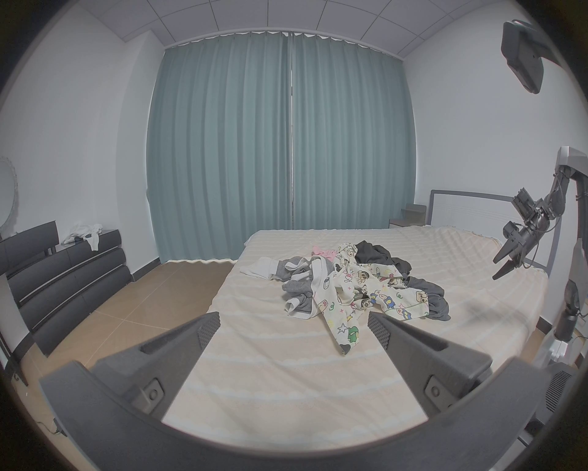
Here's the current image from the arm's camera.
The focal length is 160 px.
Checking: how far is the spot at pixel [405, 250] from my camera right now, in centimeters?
87.0 centimeters.

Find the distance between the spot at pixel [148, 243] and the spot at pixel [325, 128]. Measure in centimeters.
236.6 centimeters.

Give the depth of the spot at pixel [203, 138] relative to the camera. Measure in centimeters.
137.2 centimeters.

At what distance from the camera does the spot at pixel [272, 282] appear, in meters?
0.588 meters.

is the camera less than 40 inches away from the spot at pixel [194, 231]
No.

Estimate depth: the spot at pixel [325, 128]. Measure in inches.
59.0 inches.

